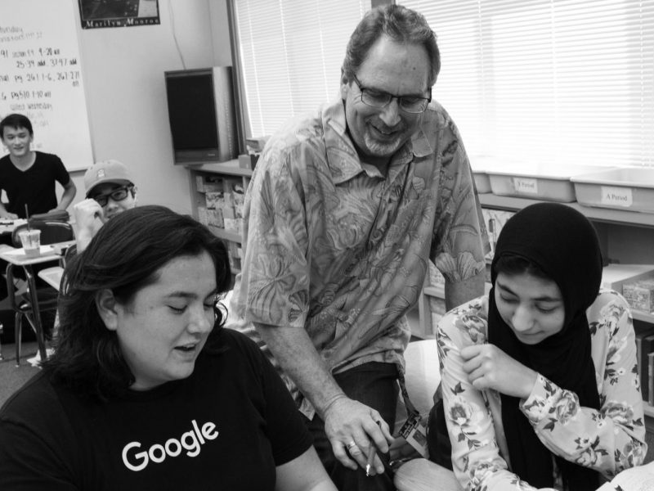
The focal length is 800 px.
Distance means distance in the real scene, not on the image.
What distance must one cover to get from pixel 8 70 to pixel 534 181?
4.01 m

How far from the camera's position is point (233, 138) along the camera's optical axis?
6.12 m

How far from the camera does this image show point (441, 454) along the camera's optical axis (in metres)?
1.66

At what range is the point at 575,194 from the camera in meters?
3.19

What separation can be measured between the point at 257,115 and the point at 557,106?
9.66 feet

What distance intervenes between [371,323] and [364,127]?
0.48 m

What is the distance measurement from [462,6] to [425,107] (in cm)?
236

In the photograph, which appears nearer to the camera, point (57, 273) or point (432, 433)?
point (432, 433)

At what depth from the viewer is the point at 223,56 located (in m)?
6.31

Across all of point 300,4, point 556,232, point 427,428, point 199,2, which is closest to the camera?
point 556,232

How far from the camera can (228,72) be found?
6081 mm

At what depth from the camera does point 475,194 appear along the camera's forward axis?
2091 mm

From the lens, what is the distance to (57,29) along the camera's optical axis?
228 inches

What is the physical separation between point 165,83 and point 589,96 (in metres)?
3.72

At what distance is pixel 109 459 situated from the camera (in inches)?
50.6

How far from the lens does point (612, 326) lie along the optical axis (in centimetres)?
159

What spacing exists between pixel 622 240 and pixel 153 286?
2598mm

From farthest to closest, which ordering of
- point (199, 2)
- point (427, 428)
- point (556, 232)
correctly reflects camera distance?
point (199, 2)
point (427, 428)
point (556, 232)

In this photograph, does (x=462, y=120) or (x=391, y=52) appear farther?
(x=462, y=120)

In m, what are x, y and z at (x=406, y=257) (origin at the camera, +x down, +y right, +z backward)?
(0.03, 0.20, -1.98)

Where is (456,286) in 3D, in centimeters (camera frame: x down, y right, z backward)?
(11, 34, -208)

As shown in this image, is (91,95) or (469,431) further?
(91,95)

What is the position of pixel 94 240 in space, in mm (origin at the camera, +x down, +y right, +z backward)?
(-9, -390, -1330)
